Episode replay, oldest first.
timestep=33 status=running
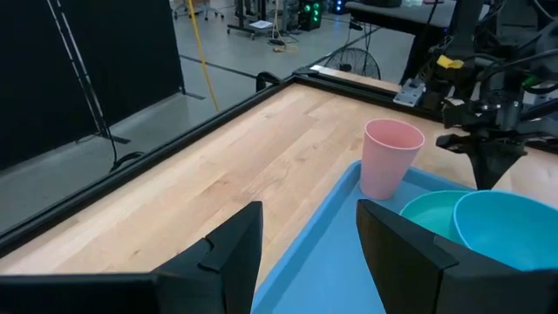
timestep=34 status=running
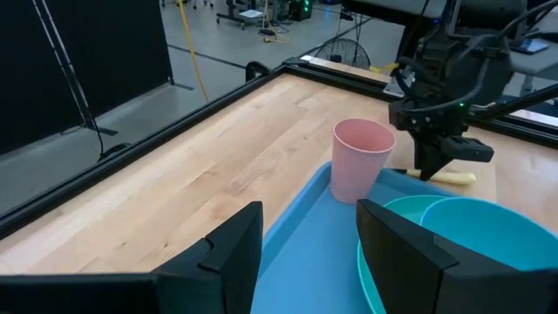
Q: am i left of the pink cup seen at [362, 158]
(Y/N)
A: Y
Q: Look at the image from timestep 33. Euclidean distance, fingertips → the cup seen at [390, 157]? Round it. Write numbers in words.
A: thirty-three centimetres
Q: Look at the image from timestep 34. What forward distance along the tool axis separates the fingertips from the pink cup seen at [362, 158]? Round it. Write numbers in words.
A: twenty-five centimetres
